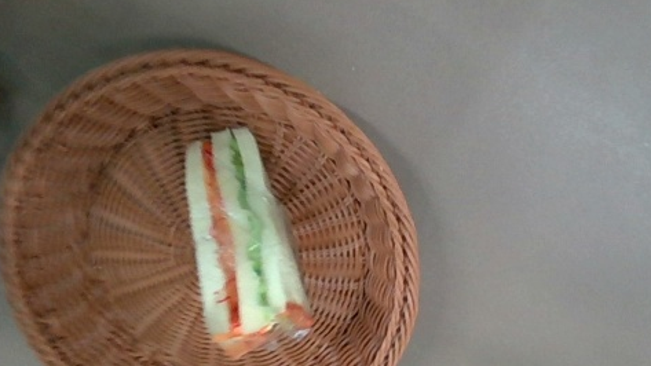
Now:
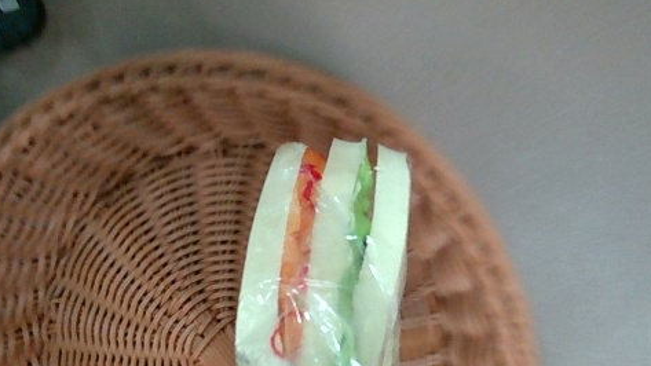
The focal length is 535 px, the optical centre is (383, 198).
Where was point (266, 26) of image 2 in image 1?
[141, 27]
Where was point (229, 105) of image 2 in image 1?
[138, 94]
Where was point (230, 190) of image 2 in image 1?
[170, 148]
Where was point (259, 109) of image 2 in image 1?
[159, 88]
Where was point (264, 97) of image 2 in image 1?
[157, 79]
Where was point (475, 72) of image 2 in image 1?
out of view
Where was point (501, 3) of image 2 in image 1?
out of view
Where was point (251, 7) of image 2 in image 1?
[124, 18]
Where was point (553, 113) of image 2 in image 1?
[357, 6]
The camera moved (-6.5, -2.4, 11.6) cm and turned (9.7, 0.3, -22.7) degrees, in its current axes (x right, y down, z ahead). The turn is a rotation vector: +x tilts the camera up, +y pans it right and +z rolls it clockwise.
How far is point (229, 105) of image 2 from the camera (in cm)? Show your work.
Same point in image 1: (138, 94)
Lens distortion: small
Corrected for the turn = (138, 94) rotated by (-9.7, -0.3, 22.7) degrees = (183, 100)
Disparity in x = 183 - 229 = -46 px
Pixels from centre = 183 - 383 = -200 px
Depth = (focal length · move right - pixels from centre · move ahead) / disparity = (535 · (-6.5) - (-200) · 11.6) / (-46) = (-3477.5 - (-2320)) / (-46) = -1157.5 / (-46) = 25.2 cm
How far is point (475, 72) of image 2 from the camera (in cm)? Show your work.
Same point in image 1: out of view, so can't triangulate
Depth ≈ 26.8 cm
